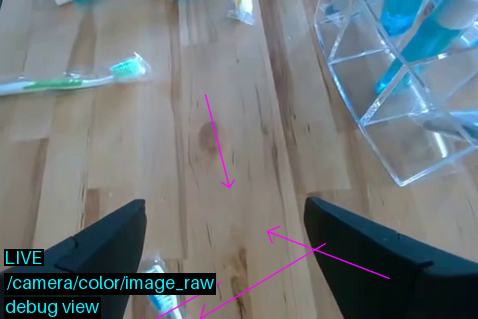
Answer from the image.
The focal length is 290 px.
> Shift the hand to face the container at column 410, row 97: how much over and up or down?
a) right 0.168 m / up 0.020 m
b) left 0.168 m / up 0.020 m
a)
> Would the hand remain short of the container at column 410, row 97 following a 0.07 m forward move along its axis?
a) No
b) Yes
b)
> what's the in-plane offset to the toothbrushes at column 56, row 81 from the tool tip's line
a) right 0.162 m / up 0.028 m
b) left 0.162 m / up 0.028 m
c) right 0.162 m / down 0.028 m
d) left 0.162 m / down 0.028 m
b)
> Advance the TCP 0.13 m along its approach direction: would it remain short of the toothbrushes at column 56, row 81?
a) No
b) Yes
b)
